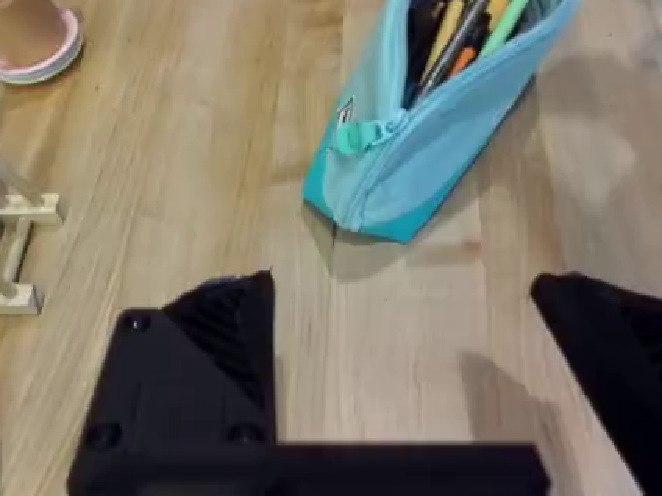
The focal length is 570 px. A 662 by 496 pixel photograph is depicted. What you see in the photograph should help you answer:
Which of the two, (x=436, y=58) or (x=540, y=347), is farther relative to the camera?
(x=436, y=58)

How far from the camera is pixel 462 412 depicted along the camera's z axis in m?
0.31

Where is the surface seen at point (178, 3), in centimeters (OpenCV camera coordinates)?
(-13.0, -20.9, 47.4)

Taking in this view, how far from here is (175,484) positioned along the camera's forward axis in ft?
0.31

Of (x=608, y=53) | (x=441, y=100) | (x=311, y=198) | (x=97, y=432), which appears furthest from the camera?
(x=608, y=53)

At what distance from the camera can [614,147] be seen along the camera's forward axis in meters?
0.39

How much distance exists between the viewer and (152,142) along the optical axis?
1.335ft

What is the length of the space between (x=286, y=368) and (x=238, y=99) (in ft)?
0.69

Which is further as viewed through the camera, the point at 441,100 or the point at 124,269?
the point at 124,269

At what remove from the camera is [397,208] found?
1.098 feet

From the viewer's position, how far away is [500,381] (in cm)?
31.8

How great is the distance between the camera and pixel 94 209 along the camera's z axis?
382 mm

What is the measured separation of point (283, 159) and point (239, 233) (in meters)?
0.06

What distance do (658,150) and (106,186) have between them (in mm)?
367

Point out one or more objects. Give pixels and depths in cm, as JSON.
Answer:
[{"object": "pens", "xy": [467, 28], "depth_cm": 38.5}]

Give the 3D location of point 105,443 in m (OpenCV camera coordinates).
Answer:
(-0.042, 0.037, 0.103)

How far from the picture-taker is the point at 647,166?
1.239 feet

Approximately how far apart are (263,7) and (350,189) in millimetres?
233
